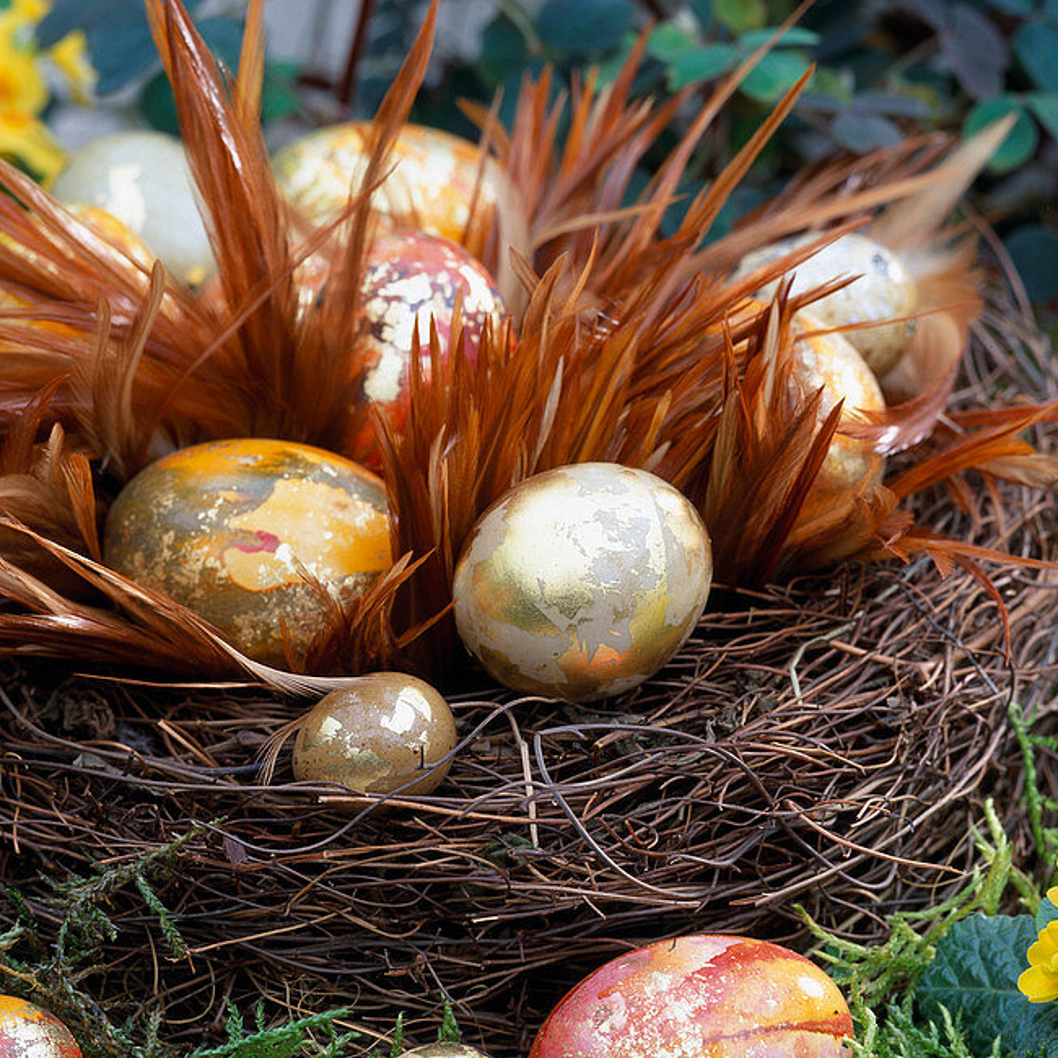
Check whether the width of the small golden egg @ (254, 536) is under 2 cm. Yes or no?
No
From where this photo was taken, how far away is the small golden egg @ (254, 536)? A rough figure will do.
41 cm
